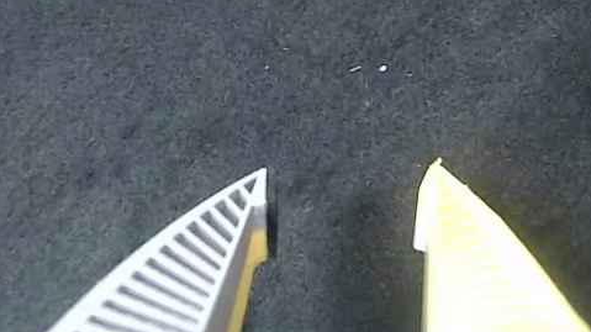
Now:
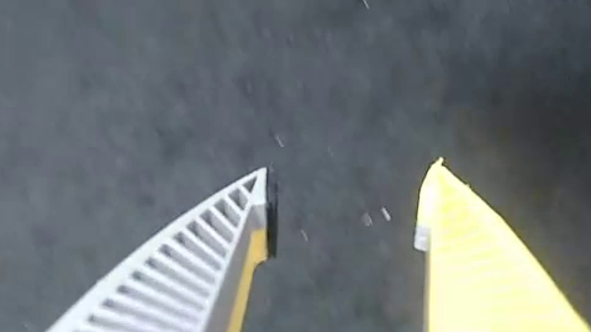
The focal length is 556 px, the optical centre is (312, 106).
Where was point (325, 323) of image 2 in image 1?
hidden
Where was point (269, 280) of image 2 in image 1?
[193, 137]
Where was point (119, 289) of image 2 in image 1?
on the gripper
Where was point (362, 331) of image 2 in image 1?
[292, 237]
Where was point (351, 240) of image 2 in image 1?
[321, 109]
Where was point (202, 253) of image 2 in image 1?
on the gripper
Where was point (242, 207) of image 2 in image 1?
on the gripper
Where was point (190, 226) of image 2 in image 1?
on the gripper
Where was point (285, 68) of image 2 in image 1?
out of view
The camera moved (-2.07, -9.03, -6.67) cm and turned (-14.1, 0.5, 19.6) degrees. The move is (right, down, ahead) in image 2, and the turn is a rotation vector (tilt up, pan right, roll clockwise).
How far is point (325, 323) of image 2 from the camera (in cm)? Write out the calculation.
Same point in image 1: hidden, so can't triangulate
Depth by eye ≈ 22.3 cm
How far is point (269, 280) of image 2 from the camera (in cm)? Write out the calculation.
Same point in image 1: (193, 137)
Lens distortion: small
Without the rotation = (193, 137) rotated by (14.1, -0.5, -19.6) degrees = (181, 41)
Shift in y = 41 - 280 = -239 px
Pixels from centre = 41 - 106 = -65 px
Depth = (focal length × move down - pixels from centre × move ahead) / shift = (556 × (-9.03) - (-65) × (-6.67)) / (-239) = (-5020.68 - 433.55) / (-239) = -5454.23 / (-239) = 22.8 cm
